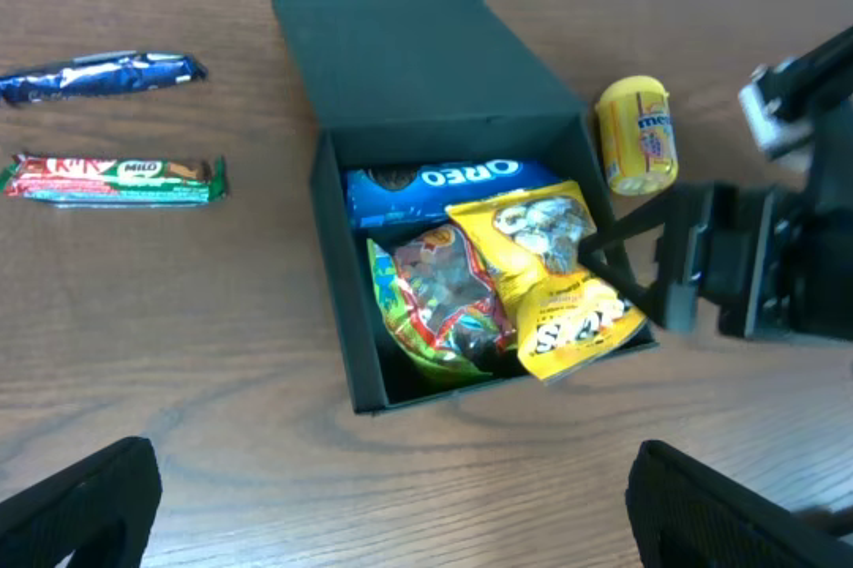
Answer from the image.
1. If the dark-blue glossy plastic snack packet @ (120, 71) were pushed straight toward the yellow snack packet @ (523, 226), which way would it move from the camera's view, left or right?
right
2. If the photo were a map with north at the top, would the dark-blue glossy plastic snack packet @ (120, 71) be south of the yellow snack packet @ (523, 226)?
no
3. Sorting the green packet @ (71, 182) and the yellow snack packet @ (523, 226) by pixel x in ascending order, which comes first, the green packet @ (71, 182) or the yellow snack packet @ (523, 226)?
the green packet
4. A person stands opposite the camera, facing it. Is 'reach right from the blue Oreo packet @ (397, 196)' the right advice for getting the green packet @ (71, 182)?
yes
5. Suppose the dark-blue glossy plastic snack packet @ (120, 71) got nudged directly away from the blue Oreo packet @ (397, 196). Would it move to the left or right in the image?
left
